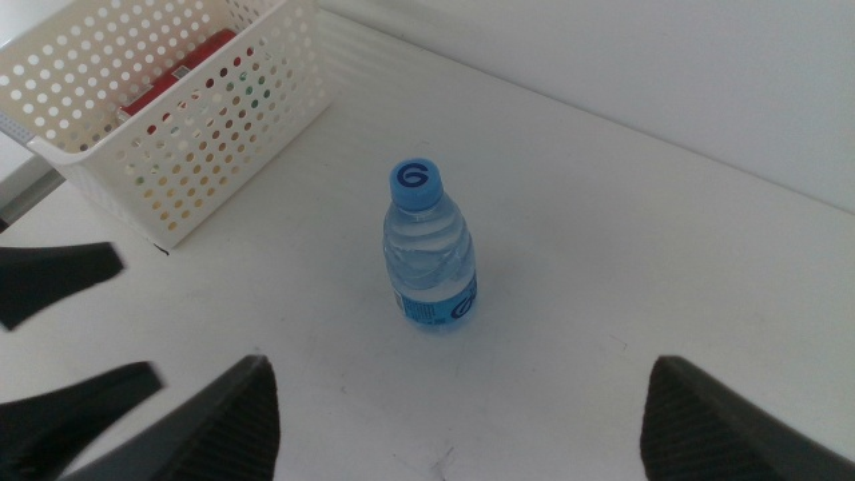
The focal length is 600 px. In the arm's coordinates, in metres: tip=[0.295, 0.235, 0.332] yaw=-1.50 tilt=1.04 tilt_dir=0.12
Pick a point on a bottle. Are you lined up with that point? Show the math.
Bottle: at (430, 250)
Going straight down, the gripper lands: below the image
Error right in the image: about -0.021 m
Error up in the image: about 0.191 m
Image right, in the arm's axes = (cos(yaw), sin(yaw)) = (cos(-1.50), sin(-1.50)) = (0.071, -0.997)
Image up, in the arm's axes = (-sin(yaw), cos(yaw)) = (0.997, 0.071)
Move = error right * image right + error up * image up = -0.021 * (0.071, -0.997) + 0.191 * (0.997, 0.071) = (0.189, 0.034) m
Target = tip + move = (0.295, 0.235) + (0.189, 0.034) = (0.484, 0.269) m
Length of the move = sqrt(0.189^2 + 0.034^2) = 0.192 m
Lined up (within 0.02 m)? 0.192 >= 0.02, so no
